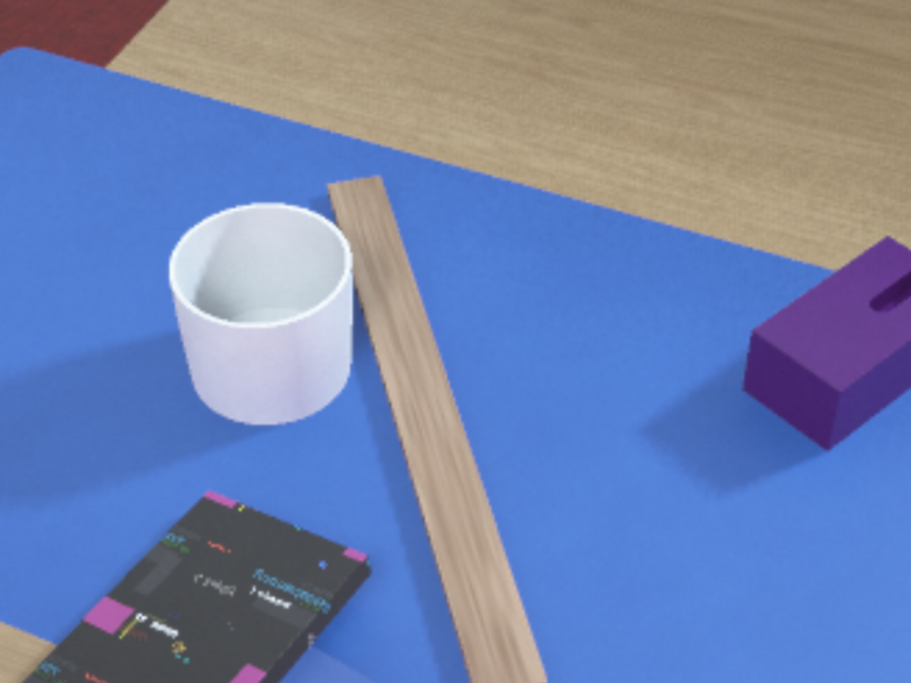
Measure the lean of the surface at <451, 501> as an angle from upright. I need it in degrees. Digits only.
90
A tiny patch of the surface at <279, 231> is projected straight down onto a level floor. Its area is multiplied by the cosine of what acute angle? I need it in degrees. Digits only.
88
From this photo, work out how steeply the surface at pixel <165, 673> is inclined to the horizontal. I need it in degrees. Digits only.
10
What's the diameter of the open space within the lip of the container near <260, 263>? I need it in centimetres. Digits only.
7
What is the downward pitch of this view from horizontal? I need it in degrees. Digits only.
45
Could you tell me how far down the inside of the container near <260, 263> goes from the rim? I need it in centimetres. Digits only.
6
